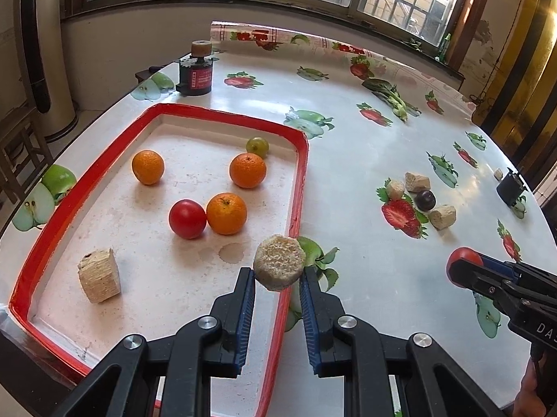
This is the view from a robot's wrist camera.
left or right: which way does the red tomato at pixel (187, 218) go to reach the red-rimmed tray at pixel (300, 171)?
right
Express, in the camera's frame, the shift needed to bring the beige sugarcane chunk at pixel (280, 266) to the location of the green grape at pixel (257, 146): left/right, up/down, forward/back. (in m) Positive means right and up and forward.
[-0.022, 0.095, 0.162]
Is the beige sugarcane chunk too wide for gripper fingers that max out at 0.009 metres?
Yep.
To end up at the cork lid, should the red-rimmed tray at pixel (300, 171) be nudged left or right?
left
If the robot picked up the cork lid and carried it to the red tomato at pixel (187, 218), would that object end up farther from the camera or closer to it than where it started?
closer
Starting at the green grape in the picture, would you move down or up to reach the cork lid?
up
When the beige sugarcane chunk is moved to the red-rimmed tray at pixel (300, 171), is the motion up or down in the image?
up
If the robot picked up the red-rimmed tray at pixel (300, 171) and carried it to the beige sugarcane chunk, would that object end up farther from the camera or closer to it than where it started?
closer
